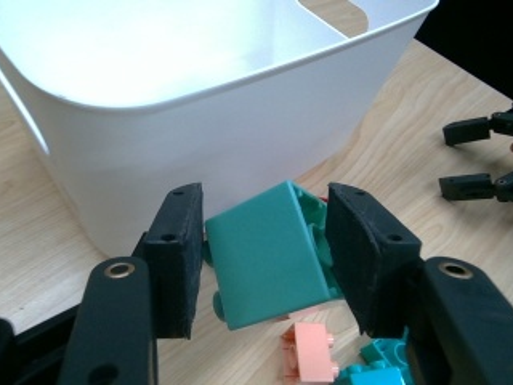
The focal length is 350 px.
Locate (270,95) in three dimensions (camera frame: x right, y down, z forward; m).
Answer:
(0.006, -0.044, 0.160)

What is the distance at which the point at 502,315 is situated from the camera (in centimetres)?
5.9

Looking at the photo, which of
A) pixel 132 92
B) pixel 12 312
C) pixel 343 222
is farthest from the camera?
pixel 132 92

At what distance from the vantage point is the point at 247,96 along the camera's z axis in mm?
149

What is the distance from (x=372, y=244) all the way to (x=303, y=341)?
0.14m

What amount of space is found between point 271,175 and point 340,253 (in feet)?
0.52

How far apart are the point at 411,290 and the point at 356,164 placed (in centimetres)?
27.8

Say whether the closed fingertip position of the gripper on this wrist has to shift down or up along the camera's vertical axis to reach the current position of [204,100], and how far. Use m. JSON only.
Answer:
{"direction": "up", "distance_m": 0.043}

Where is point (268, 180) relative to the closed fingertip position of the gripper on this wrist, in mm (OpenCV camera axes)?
(7, -16, 141)

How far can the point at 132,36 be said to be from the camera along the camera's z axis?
28.6 cm

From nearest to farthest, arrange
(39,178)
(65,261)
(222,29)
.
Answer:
(65,261), (39,178), (222,29)

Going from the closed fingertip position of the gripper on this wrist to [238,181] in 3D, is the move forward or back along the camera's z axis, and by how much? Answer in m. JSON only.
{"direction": "forward", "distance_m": 0.103}

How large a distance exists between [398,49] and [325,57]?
8.6 cm

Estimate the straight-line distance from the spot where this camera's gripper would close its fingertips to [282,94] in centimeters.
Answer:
7.7

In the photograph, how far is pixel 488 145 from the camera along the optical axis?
0.41 meters

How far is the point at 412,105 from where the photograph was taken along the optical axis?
42.4cm

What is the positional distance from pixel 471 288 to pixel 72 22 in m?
0.29

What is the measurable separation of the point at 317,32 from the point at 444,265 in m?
0.29

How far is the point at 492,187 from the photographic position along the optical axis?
0.31 meters

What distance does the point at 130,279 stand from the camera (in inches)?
2.52

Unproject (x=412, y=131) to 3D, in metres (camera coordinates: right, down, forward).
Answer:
(0.170, -0.068, 0.394)

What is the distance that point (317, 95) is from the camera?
7.73 inches

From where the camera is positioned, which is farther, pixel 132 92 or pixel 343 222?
pixel 132 92

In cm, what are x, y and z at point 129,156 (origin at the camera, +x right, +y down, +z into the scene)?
(-5.0, -1.4, 13.4)

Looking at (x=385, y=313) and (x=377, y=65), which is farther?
(x=377, y=65)

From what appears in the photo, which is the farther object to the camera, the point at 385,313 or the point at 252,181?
the point at 252,181

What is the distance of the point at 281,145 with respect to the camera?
0.710 ft
